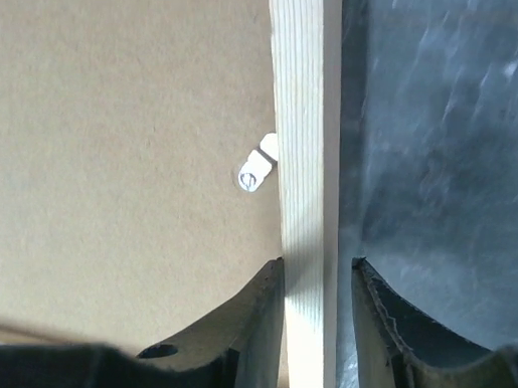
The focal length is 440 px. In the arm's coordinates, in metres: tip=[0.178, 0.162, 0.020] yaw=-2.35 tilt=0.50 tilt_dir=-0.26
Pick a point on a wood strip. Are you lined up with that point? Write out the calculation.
Wood strip: at (313, 252)
Spot straight below the gripper: (317, 268)
Error right in the picture ≈ 0.000 m
Error up in the picture ≈ 0.007 m
Picture right, in the arm's axes = (cos(yaw), sin(yaw)) = (cos(-2.35), sin(-2.35)) = (-0.703, -0.711)
Picture up, in the arm's axes = (-sin(yaw), cos(yaw)) = (0.711, -0.703)
Move = error right * picture right + error up * picture up = 0.000 * (-0.703, -0.711) + 0.007 * (0.711, -0.703) = (0.005, -0.005) m
New position = tip + move = (0.178, 0.162) + (0.005, -0.005) = (0.183, 0.157) m
Distance to move = sqrt(0.005^2 + (-0.005)^2) = 0.007 m
Lined up (within 0.02 m)? 0.007 < 0.02, so yes
